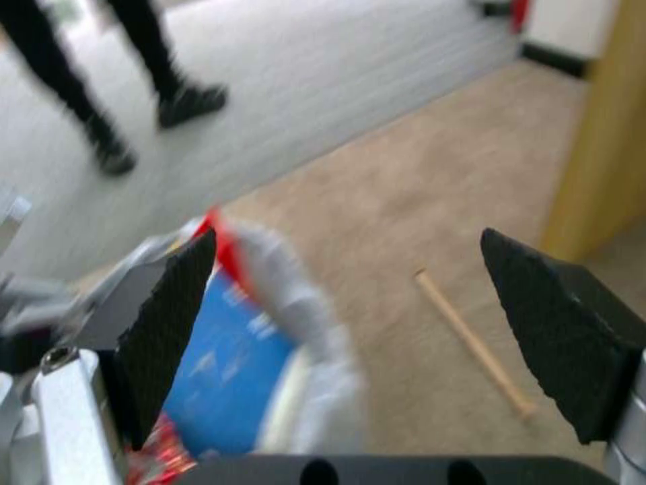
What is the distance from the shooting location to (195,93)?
1.28 metres

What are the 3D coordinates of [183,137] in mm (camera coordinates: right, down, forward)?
(-526, -296, 1216)

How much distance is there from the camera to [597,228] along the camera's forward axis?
0.57 metres

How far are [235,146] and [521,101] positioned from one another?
0.91m

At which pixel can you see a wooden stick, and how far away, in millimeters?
(471, 340), 543 millimeters

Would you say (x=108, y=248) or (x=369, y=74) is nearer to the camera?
(x=108, y=248)

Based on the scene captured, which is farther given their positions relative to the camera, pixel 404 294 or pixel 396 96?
pixel 396 96

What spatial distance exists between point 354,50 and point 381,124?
1.815 ft

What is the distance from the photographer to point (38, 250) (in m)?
0.94

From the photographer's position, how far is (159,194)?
39.67 inches

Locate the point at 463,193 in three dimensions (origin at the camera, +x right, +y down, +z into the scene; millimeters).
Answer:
(337, -86, 764)

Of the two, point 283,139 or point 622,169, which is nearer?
point 622,169

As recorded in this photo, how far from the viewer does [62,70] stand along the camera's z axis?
3.421 ft

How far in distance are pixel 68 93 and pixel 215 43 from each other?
985 mm

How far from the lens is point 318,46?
1.54 m

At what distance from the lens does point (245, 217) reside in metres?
0.85

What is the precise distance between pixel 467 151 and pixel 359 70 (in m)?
0.61

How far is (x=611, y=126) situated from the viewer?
42.9cm
